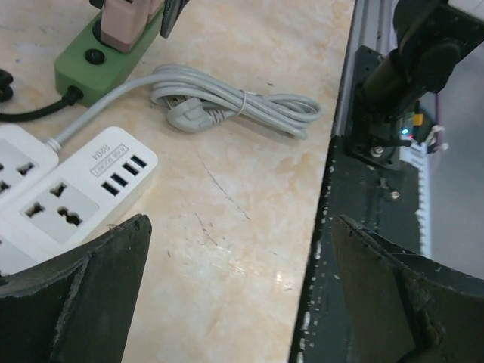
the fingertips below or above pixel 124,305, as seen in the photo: Above.
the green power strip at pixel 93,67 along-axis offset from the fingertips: 7 in.
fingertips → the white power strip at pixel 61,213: 5 in.
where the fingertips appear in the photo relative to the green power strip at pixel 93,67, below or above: Below.
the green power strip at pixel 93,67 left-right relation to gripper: Left.
